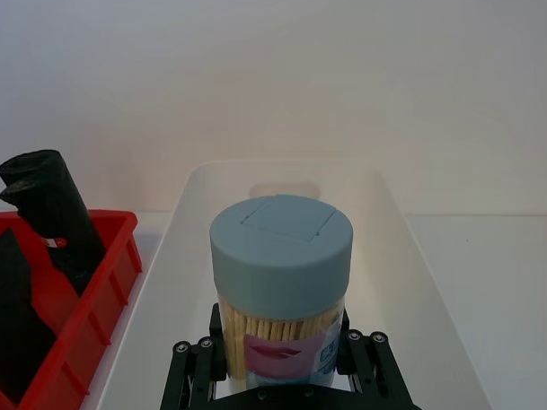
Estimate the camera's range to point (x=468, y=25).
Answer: 0.345 m
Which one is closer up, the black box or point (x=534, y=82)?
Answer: No black box in this image
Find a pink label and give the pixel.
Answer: (x=280, y=355)
